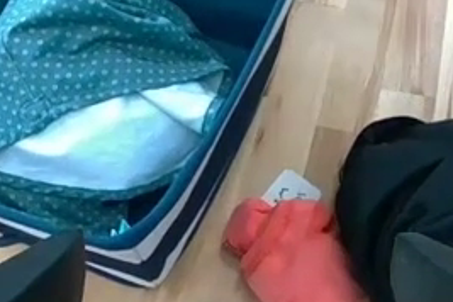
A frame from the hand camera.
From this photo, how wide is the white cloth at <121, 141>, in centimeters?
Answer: 6.0 cm
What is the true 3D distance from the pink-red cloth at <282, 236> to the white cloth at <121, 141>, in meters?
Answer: 0.125 m
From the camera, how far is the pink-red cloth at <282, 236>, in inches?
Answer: 14.2 in
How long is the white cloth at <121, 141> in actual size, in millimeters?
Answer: 135 mm
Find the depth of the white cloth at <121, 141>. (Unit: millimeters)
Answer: 376 mm
